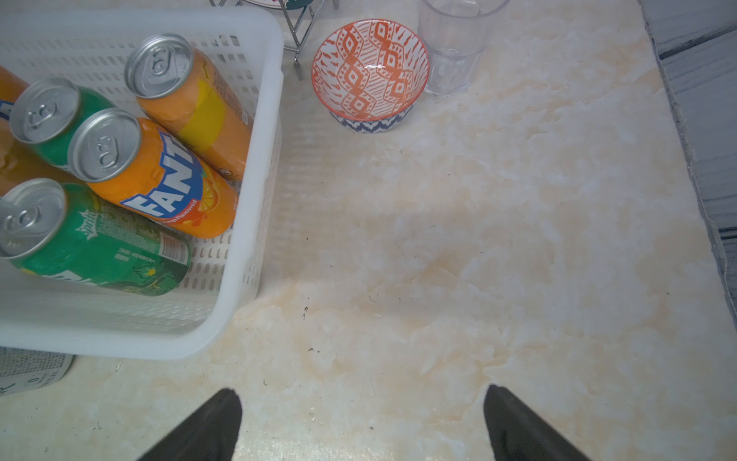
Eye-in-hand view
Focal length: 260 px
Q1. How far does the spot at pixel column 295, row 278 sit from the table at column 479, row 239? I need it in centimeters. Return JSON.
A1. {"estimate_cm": 18.9}

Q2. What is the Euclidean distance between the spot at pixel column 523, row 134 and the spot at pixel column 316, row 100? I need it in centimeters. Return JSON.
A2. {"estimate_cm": 23.8}

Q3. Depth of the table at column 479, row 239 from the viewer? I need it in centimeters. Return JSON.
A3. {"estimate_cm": 25.7}

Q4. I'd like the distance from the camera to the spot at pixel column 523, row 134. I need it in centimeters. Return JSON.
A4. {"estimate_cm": 28.0}

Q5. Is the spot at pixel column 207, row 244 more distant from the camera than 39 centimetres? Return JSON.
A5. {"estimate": false}

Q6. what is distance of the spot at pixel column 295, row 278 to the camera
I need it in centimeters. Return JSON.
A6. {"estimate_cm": 26.3}

